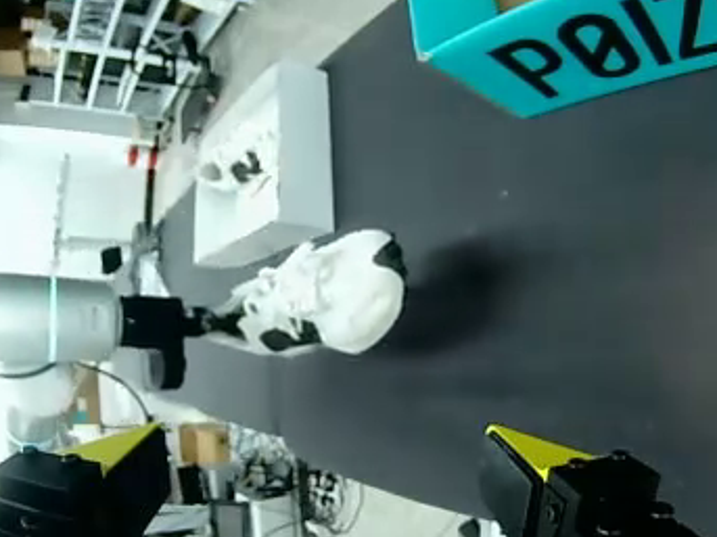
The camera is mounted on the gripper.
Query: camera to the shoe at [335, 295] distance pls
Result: 40.1 centimeters.
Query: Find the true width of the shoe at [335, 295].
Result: 10.3 centimeters.
